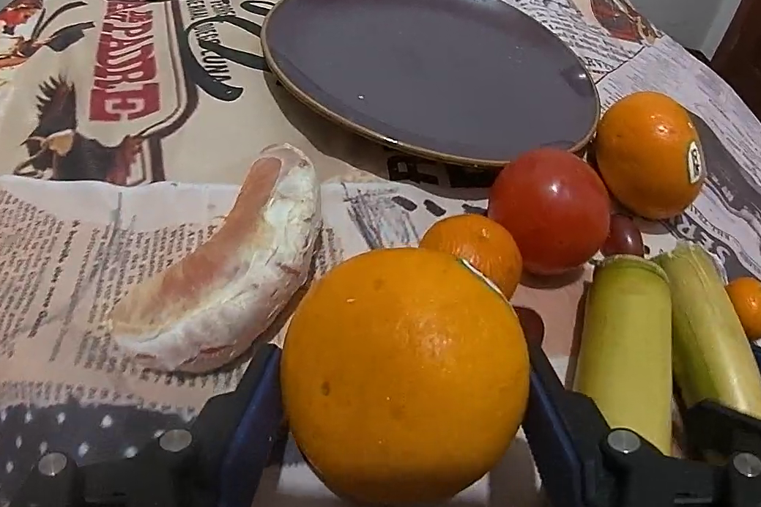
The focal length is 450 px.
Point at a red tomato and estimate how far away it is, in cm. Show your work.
Position in the image: (548, 198)
Edge pixels: (516, 157), (588, 258)
Apparent size = √((588 − 516)² + (258 − 157)²) = 124 px
Actual size ≈ 4.6 cm
Depth = focal length × actual size ÷ apparent size = 450 × 4.6 ÷ 124 = 16.7 cm
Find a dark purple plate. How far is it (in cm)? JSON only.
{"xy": [439, 69], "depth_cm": 24.2}
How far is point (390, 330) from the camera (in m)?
0.087
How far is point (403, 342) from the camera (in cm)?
8.6
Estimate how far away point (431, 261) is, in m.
0.099
